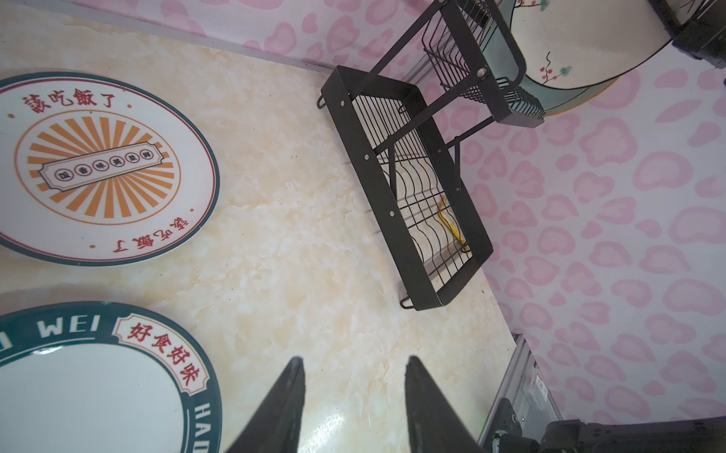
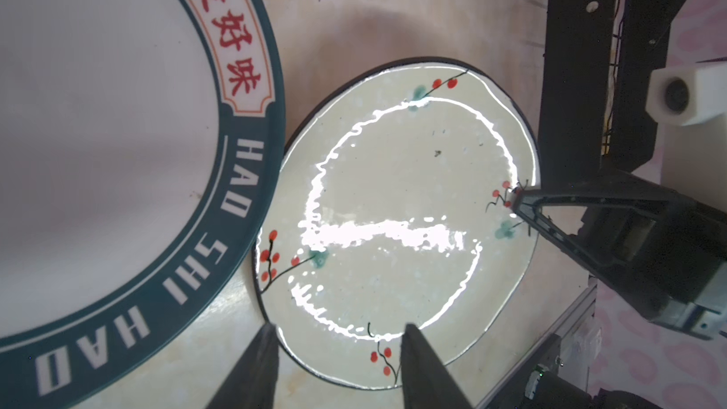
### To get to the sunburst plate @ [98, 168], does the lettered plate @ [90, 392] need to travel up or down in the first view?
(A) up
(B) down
(A)

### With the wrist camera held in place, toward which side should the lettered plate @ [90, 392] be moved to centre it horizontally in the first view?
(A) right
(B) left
(A)

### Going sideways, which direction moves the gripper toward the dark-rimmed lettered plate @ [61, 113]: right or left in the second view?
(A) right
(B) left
(B)

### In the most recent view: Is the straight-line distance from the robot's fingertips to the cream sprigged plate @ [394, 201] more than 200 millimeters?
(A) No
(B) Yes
(A)

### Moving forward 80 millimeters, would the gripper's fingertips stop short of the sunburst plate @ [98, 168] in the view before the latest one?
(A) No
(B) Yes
(B)

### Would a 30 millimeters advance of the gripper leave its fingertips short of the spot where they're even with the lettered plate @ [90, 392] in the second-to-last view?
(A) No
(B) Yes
(B)

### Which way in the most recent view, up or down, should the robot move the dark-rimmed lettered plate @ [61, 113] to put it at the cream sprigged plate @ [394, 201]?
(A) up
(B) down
(B)

